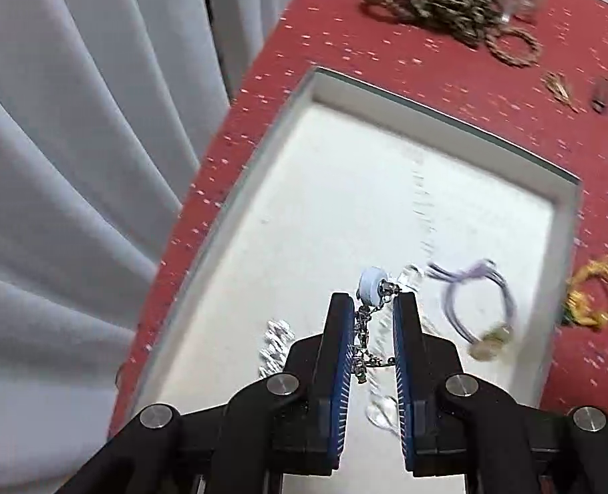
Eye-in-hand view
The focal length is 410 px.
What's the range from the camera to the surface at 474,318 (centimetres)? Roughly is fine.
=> 24
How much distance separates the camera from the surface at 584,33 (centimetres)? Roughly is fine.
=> 33
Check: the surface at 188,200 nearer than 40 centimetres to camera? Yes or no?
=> yes
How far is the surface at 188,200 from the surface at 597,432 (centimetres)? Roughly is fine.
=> 27
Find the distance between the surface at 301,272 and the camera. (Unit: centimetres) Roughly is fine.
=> 26
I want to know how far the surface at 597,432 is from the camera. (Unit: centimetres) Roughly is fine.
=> 6
